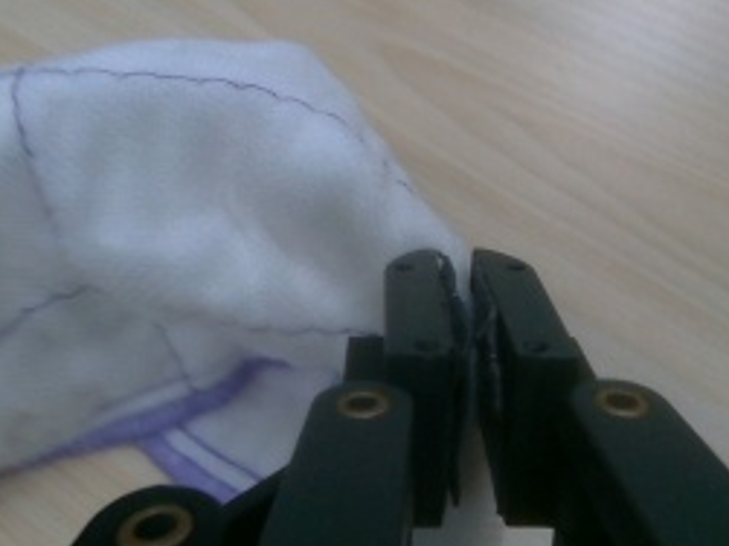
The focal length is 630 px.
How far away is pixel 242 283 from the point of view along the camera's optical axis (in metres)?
0.13

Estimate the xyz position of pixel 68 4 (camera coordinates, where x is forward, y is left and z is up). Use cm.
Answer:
(21.9, 10.2, 9.3)

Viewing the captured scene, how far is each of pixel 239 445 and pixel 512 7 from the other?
17.2 cm

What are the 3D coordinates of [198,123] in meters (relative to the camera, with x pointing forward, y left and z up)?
(0.129, 0.033, 0.030)

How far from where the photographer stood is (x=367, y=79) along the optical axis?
20.2 cm

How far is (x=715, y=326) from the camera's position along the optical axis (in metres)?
0.16

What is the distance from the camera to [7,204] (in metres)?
0.15

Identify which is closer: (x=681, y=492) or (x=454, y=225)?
(x=681, y=492)

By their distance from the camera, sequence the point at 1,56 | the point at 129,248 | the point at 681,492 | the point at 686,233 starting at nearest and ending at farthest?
1. the point at 681,492
2. the point at 129,248
3. the point at 686,233
4. the point at 1,56

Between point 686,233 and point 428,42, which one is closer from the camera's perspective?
point 686,233

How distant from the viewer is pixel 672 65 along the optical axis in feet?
0.68

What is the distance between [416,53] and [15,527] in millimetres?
172

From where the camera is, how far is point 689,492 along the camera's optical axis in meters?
0.06

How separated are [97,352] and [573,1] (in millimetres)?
193

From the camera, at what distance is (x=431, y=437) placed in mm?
77

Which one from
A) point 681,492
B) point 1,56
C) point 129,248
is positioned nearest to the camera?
point 681,492

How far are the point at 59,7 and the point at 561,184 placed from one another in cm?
17.9

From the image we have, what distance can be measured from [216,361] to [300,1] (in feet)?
0.44

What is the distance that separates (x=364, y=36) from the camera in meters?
0.21

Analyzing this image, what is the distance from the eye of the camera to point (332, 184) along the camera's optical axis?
0.12 meters

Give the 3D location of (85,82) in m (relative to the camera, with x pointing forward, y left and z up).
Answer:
(0.127, 0.056, 0.038)

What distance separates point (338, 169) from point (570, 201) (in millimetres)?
86

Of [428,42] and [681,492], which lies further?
[428,42]
